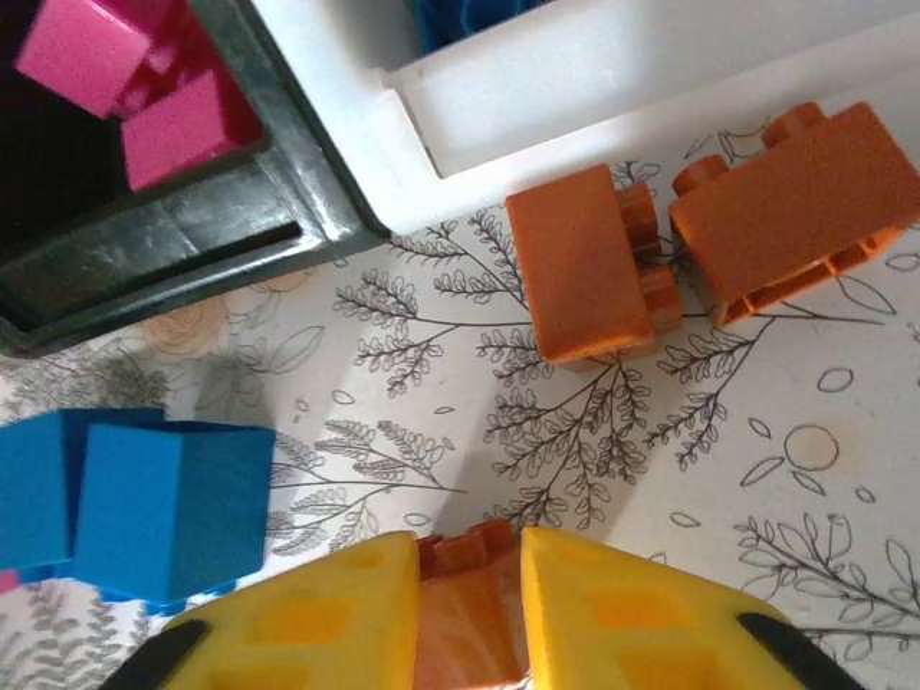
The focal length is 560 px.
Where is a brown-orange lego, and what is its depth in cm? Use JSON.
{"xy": [470, 646], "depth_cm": 9.7}
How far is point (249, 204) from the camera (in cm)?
11.6
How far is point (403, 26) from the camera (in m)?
0.102
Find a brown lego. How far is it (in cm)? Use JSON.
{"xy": [582, 233], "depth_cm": 9.7}
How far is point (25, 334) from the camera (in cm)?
14.5
